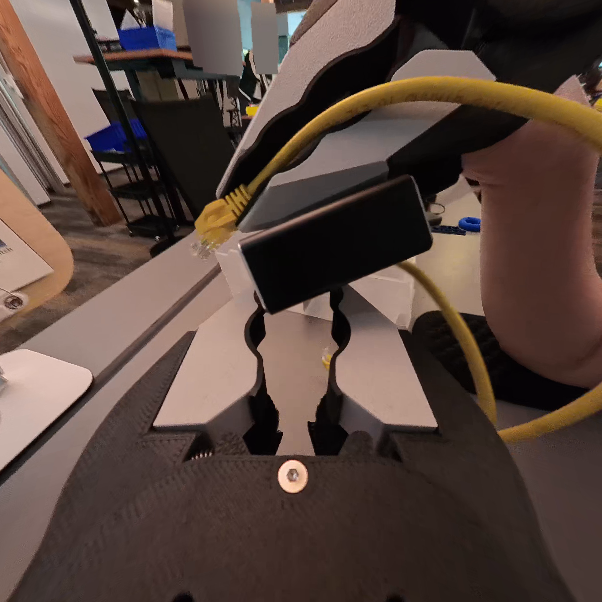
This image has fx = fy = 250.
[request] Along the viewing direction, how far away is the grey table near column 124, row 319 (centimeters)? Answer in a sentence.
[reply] The camera is separated from the grey table near column 124, row 319 by 40.6 cm.
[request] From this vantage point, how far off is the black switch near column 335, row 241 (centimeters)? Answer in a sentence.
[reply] The range from the camera to the black switch near column 335, row 241 is 8.4 cm.
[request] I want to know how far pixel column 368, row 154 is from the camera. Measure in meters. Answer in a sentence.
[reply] Pixel column 368, row 154 lies at roughly 0.089 m from the camera.
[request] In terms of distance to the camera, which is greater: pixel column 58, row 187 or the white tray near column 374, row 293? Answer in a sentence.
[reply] Between the white tray near column 374, row 293 and pixel column 58, row 187, the one that lies farther from the camera is pixel column 58, row 187.
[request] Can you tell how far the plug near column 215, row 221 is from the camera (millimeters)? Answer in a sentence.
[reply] Measured from the camera, the plug near column 215, row 221 is 107 mm away.
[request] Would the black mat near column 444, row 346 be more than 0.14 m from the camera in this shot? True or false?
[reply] true
